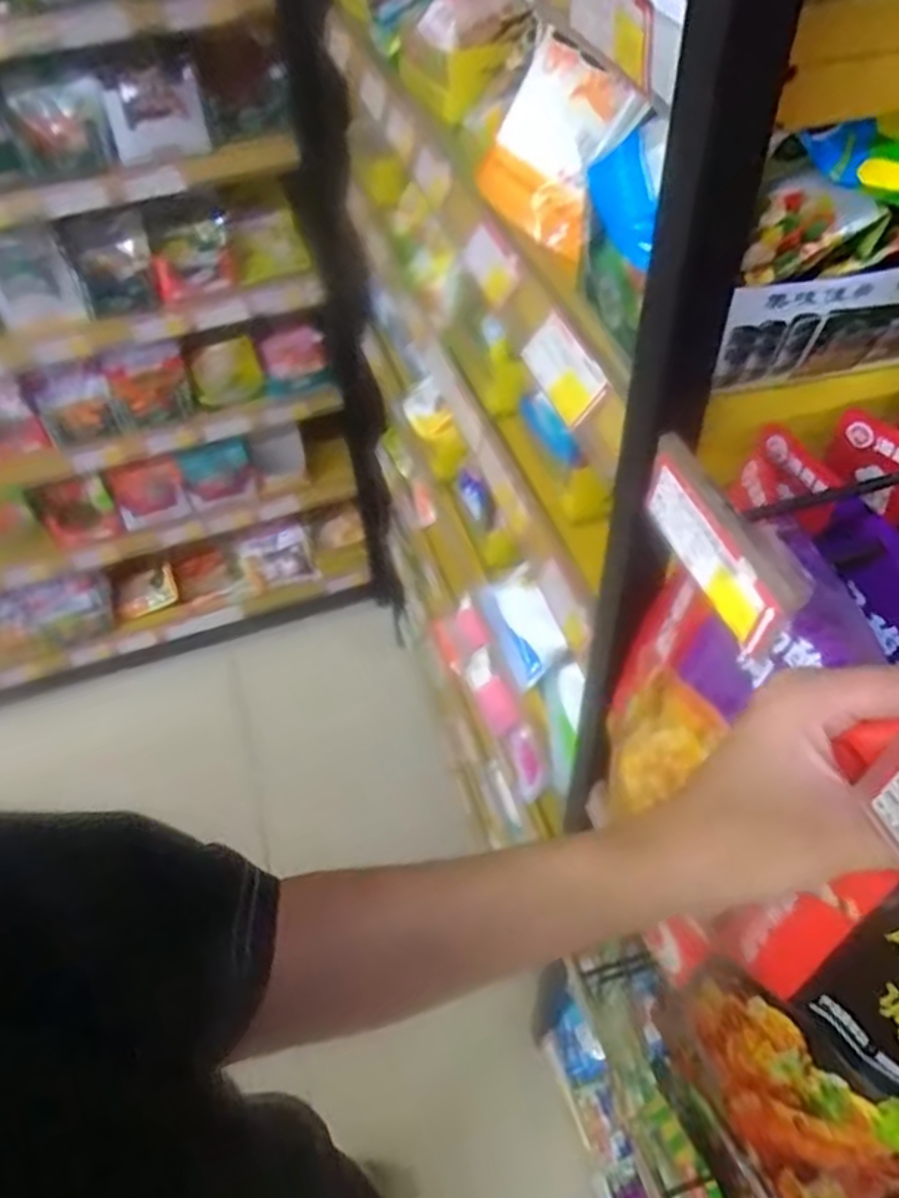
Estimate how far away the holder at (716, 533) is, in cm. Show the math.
Opposite edges: (658, 444), (787, 624)
True size ≈ 9.4 cm
Size in the image = √((787 - 658)² + (624 - 444)²) = 221 px
Focal length ≈ 830 px
Depth = focal length · true size / size in the image = 830 · 9.4 / 221 = 35.3 cm
